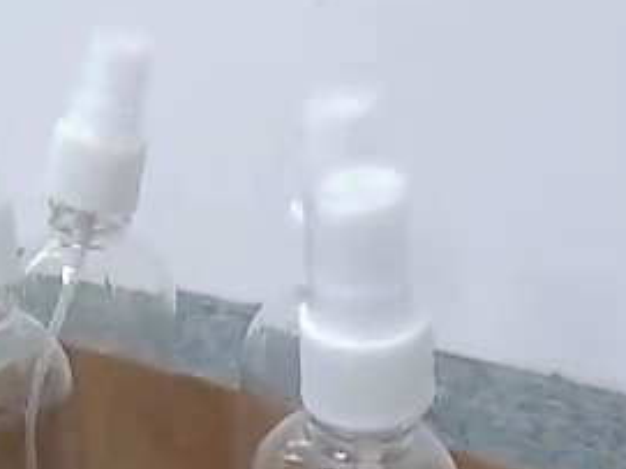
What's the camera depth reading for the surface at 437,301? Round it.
19 inches

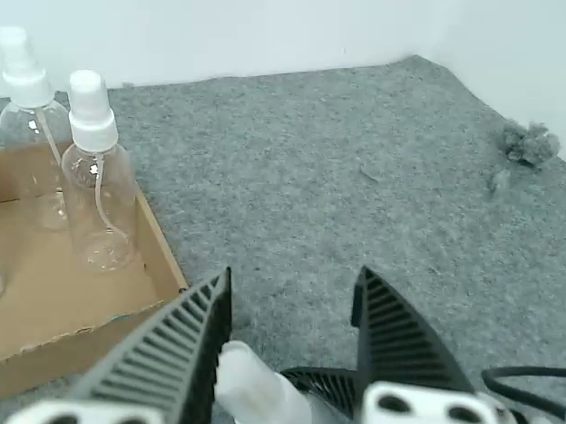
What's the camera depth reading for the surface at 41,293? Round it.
13 inches

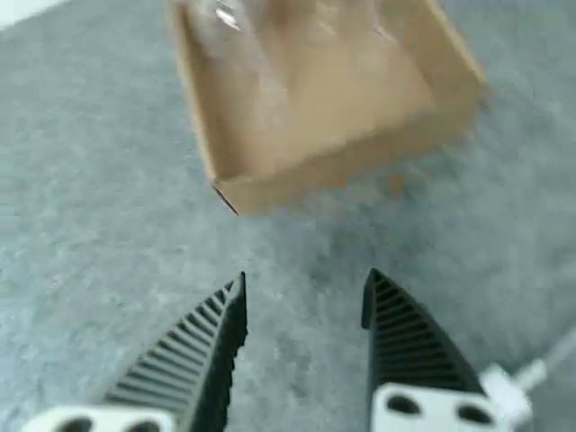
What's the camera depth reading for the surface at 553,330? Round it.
8 inches

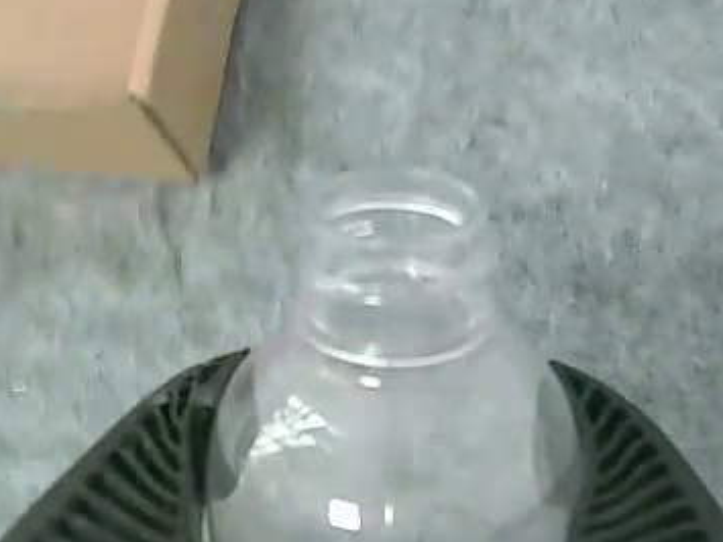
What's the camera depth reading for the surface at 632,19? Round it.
10 inches

